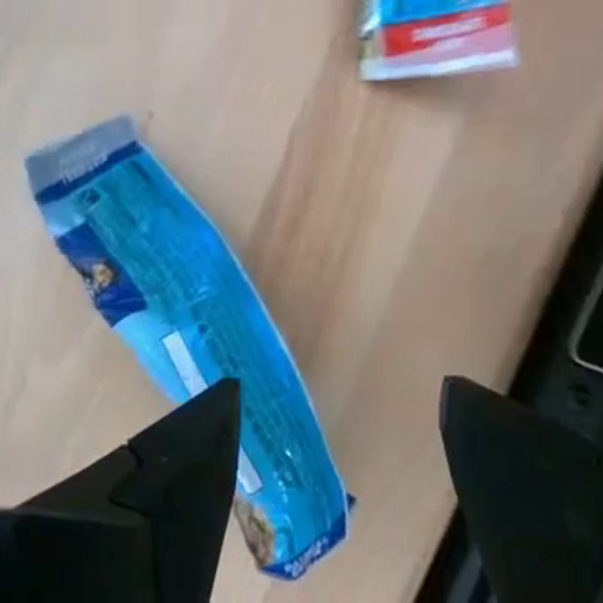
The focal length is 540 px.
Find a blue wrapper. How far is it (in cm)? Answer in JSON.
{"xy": [138, 237], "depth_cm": 13.9}
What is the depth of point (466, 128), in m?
0.168
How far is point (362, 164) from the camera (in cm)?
16.6
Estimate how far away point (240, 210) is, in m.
0.165
